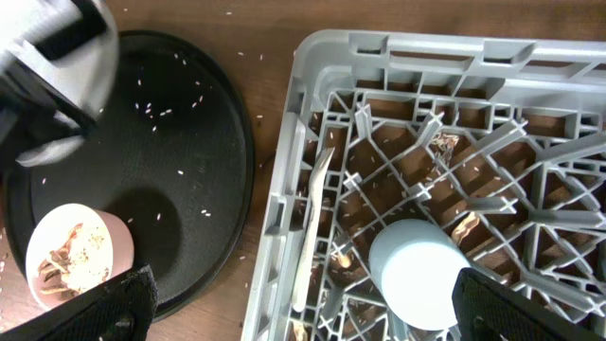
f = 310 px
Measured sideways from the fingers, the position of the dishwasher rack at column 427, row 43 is 3.6 inches to the right.
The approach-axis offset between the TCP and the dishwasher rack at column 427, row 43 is 6.7 inches.
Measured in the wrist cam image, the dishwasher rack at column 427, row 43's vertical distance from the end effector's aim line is 2.5 inches up.
